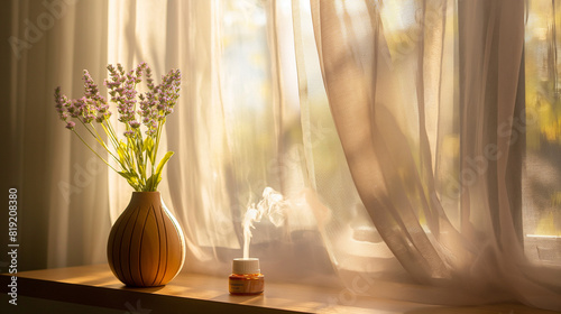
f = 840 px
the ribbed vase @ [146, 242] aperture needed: 0.12m
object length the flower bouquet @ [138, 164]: 0.35m
